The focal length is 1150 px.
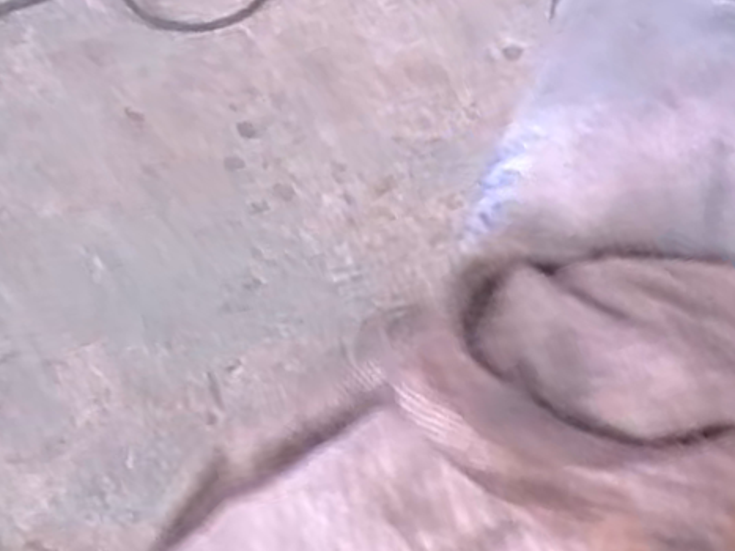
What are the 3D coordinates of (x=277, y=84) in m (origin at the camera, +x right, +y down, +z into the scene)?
(-0.078, -0.167, 1.032)

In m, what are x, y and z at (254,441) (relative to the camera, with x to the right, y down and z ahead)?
(-0.026, 0.038, 0.263)

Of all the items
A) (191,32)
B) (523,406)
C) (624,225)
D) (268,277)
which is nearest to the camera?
(523,406)

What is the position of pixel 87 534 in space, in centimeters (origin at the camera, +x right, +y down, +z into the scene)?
(-17.9, 16.7, 74.3)

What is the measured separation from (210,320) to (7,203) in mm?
211

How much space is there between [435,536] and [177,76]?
2.870 ft

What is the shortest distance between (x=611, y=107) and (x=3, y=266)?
725 millimetres

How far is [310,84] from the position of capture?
103.1 cm

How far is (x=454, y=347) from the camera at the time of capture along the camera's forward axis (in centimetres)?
20.5

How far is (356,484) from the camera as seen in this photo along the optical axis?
0.22 m

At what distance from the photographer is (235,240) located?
0.91 m

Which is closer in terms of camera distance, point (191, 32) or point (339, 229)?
point (339, 229)

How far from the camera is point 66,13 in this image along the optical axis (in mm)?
1105

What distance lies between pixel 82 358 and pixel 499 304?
2.183 feet

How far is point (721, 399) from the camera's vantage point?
0.20 metres

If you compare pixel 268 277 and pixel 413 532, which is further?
pixel 268 277

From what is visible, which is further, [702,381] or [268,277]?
[268,277]

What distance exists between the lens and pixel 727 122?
244mm

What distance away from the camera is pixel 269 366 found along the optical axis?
821 millimetres

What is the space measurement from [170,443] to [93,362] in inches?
3.91

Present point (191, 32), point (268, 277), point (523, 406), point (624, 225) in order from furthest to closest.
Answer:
point (191, 32) → point (268, 277) → point (624, 225) → point (523, 406)

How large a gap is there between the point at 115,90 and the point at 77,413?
0.34m

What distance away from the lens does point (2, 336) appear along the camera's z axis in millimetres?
854
